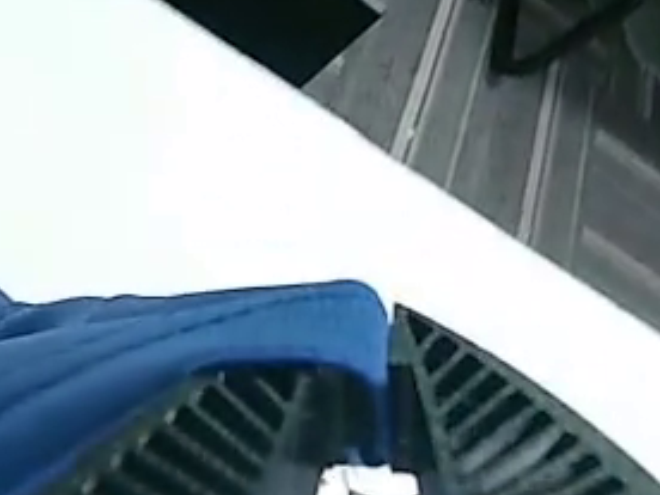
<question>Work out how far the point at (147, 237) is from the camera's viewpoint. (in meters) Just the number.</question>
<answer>0.422</answer>
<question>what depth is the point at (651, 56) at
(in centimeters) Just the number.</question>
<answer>213.2</answer>
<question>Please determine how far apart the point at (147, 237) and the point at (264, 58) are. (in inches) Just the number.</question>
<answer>33.9</answer>
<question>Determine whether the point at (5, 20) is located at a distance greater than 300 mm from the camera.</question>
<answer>Yes.</answer>
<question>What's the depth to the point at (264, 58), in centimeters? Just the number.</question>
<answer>125.4</answer>
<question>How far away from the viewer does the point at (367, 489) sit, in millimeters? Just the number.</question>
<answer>419</answer>
